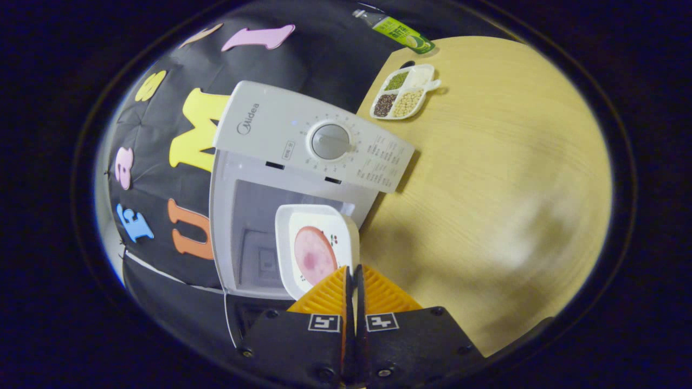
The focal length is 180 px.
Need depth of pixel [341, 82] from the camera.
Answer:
Around 18.4 inches.
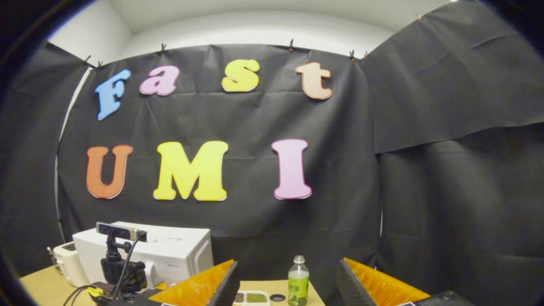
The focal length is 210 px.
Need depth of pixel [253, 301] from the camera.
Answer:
Around 18.2 inches.
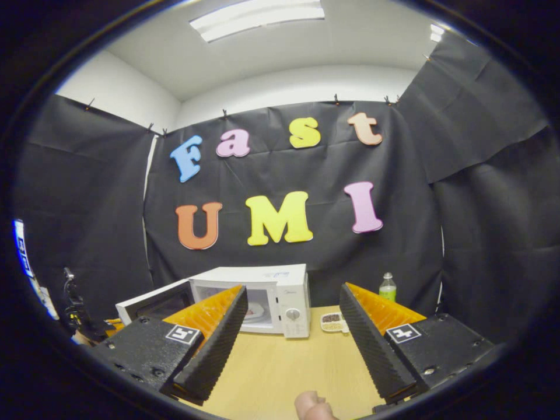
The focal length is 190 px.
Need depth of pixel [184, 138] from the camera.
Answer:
Around 46.2 inches.
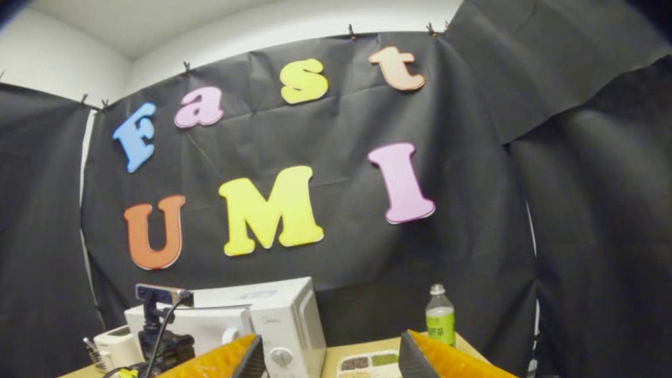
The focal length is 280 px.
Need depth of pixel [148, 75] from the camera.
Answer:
Around 60.0 inches.
